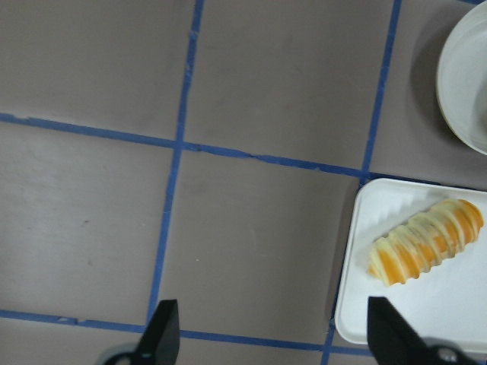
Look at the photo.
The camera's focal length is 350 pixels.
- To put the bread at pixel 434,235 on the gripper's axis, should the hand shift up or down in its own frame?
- Move down.
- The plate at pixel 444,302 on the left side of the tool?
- nope
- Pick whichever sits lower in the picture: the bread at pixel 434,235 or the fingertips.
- The fingertips are lower in the picture.
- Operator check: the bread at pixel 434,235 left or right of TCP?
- right
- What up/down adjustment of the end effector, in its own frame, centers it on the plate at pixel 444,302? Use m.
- Move 0.134 meters down.
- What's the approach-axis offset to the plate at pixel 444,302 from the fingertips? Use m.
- I'd say 0.304 meters.
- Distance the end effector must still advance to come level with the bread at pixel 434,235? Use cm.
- Approx. 26.0 centimeters.
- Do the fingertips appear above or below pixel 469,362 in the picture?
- The fingertips appear above pixel 469,362 in the picture.
